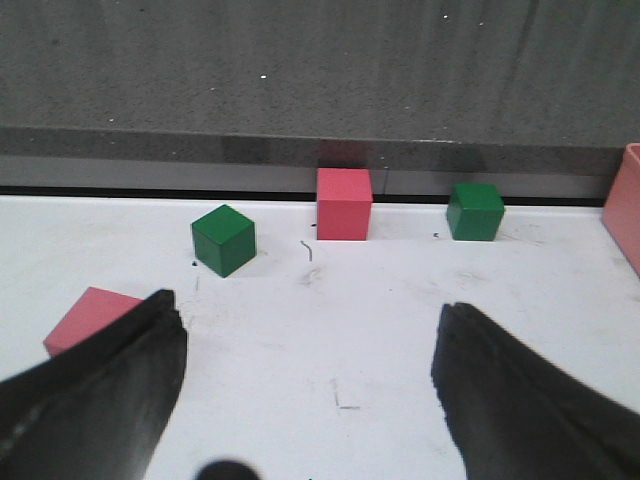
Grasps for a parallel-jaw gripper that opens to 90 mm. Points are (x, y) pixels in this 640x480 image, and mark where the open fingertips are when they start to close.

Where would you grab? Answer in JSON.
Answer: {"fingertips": [[189, 232], [241, 271]]}

